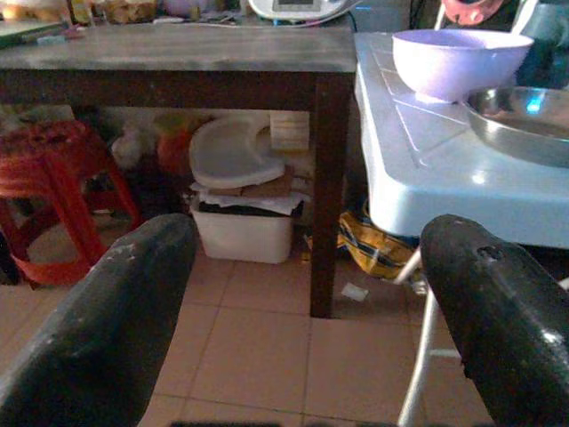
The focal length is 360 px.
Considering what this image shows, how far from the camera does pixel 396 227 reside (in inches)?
10.54

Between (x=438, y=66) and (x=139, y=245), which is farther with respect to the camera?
(x=438, y=66)

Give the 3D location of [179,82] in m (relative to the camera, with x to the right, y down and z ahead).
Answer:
(-0.192, -0.231, 0.645)

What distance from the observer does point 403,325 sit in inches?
37.87

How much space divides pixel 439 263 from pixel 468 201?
0.17m

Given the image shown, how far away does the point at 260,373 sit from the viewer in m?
0.87

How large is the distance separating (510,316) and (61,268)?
1149 millimetres

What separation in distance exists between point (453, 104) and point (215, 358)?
78.7 cm

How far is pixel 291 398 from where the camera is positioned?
825mm

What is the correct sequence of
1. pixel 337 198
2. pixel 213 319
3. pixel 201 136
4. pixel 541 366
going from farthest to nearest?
pixel 201 136 → pixel 213 319 → pixel 337 198 → pixel 541 366

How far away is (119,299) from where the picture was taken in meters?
0.06

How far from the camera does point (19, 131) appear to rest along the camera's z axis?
0.99m

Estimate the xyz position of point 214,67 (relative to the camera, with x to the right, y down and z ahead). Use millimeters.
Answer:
(-121, -242, 605)

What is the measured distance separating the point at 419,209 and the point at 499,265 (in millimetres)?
187

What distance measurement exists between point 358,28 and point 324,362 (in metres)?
0.94

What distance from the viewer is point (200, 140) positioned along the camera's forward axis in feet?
4.06

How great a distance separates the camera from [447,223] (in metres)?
0.10

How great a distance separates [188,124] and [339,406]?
97.3 cm

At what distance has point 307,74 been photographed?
605 millimetres

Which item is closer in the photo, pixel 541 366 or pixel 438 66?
pixel 541 366

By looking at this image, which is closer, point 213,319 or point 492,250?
point 492,250

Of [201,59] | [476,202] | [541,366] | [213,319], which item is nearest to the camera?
[541,366]

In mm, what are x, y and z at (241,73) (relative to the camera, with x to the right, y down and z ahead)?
(-78, -235, 616)
